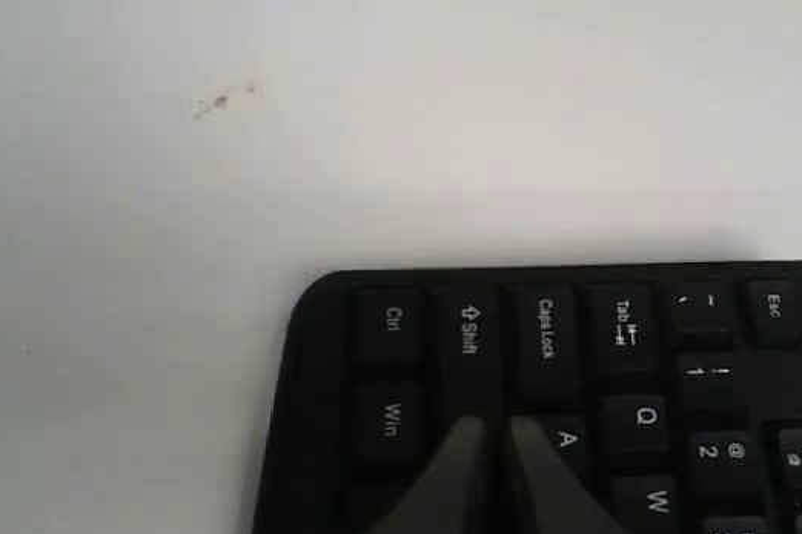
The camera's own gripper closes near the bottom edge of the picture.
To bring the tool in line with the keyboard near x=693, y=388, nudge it right.
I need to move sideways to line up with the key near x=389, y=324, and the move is 2.4 cm left.
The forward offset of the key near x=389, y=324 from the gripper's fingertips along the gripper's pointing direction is 6.8 cm.
